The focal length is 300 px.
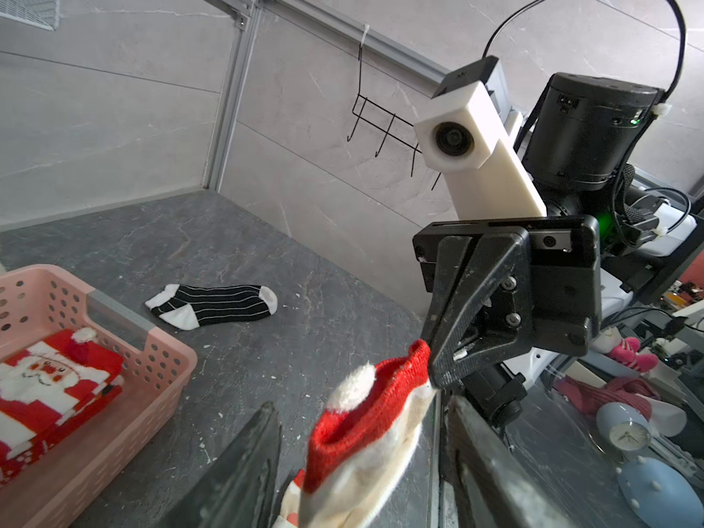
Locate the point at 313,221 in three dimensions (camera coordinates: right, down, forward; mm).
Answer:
(-104, -111, 813)

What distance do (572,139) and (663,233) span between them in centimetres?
29.3

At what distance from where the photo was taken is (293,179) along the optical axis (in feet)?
2.590

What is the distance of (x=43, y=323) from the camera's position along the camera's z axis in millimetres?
365

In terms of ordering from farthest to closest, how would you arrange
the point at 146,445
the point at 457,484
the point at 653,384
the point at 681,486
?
the point at 653,384 → the point at 681,486 → the point at 146,445 → the point at 457,484

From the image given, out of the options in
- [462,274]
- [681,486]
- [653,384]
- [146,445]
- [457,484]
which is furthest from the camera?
[653,384]

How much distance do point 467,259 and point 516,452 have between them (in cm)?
53.8

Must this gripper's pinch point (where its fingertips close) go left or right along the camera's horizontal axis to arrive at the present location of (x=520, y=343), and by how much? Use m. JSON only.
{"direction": "right", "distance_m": 0.085}

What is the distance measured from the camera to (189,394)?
384mm

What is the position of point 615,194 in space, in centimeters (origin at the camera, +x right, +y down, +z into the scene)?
(19.7, -4.9, 21.1)

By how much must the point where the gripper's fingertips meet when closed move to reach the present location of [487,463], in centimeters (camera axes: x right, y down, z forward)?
(2.7, -0.4, -2.9)

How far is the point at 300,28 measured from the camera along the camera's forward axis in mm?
671

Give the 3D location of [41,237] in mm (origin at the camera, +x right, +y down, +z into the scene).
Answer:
(-482, -40, 478)

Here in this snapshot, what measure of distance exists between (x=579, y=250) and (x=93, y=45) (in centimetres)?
70.0

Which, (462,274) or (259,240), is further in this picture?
(259,240)

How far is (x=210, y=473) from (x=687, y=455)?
36.83 inches

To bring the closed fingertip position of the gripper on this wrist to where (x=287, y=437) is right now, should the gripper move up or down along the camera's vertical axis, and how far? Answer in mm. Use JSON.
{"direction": "down", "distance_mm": 160}

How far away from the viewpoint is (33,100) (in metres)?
0.443

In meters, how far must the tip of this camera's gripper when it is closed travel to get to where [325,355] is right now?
0.441

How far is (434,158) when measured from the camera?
0.482 ft

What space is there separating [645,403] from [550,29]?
75.0 cm

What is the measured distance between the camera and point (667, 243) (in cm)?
36.2

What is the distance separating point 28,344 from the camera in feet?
1.168

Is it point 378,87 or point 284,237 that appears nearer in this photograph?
point 378,87

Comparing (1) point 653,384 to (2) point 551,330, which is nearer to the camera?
(2) point 551,330

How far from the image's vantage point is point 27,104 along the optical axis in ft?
1.443

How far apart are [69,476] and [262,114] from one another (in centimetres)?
71.8
